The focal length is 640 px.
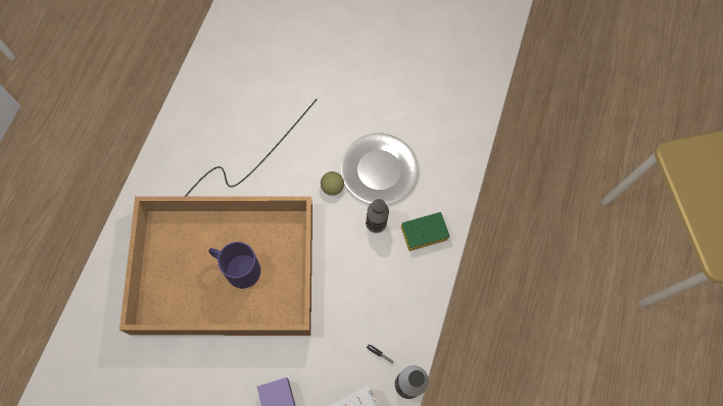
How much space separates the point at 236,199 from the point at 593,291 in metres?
1.413

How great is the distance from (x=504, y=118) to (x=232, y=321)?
1.491 meters

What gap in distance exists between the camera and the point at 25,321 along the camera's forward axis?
2.180 metres

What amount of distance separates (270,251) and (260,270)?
0.050 meters

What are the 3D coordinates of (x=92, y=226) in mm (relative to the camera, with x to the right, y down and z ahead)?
(-981, 87, 2303)

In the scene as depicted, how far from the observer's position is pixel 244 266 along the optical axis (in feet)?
4.786

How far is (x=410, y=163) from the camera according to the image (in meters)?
1.553

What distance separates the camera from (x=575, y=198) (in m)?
2.399

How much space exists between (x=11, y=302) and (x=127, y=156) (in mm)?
653

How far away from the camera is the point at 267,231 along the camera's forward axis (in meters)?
1.494

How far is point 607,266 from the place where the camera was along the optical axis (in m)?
2.314

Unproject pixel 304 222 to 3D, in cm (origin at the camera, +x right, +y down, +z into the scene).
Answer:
(-13.3, 4.6, 150.3)

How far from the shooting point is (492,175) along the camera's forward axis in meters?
2.419

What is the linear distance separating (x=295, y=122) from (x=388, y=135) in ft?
0.763

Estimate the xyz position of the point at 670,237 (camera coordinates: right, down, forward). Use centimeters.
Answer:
(110.6, 12.2, 235.9)

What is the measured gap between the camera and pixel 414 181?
1.536 meters

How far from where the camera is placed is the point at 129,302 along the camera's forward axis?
1.366 m
